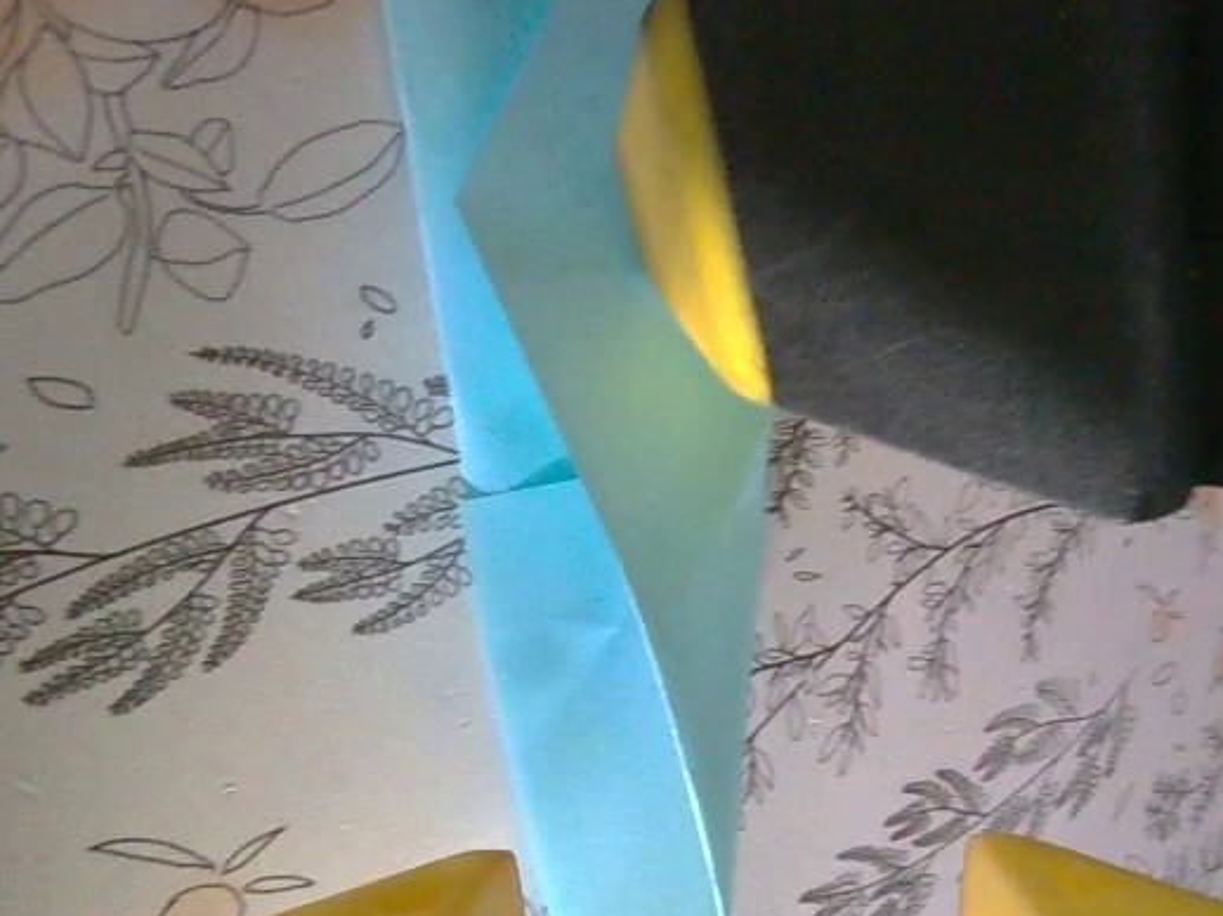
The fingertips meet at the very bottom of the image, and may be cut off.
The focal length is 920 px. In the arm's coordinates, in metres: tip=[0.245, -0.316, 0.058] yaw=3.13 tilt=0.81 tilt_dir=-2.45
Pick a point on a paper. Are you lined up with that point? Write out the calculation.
Paper: at (631, 829)
Where the gripper would land if lowered straight down: (550, 809)
Offset right in the image ≈ 0.013 m
Offset up in the image ≈ -0.006 m
Image right, in the arm's axes = (cos(yaw), sin(yaw)) = (cos(3.13), sin(3.13)) = (-1.000, 0.012)
Image up, in the arm's axes = (-sin(yaw), cos(yaw)) = (-0.012, -1.000)
Move = offset right × image right + offset up × image up = 0.013 × (-1.000, 0.012) + (-0.006) × (-0.012, -1.000) = (-0.013, 0.006) m
Goal = tip + move = (0.245, -0.316) + (-0.013, 0.006) = (0.232, -0.310) m
Distance to move = √((-0.013)² + 0.006²) = 0.014 m
Lined up (within 0.02 m)? 0.014 < 0.02, so yes
